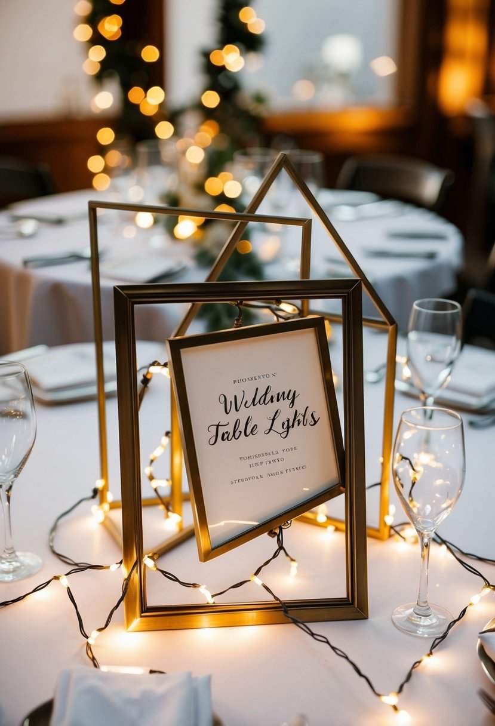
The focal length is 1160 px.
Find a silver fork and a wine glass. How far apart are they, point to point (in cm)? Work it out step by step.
Silver fork: at (59, 258), depth ≈ 218.4 cm
Wine glass: at (427, 498), depth ≈ 104.3 cm
Offset across the image ≈ 60.6 cm
Depth offset = 218.4 - 104.3 = 114.1 cm
Straight-line distance = √(offset across the image² + depth offset²) = √(60.6² + 114.1²) = 129.2 cm
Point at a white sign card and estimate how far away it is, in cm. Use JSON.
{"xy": [257, 428], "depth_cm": 107.6}
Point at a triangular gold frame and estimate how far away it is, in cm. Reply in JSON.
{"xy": [193, 310], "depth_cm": 114.8}
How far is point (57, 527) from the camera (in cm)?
120.2
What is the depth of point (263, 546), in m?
1.176
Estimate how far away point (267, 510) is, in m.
1.078
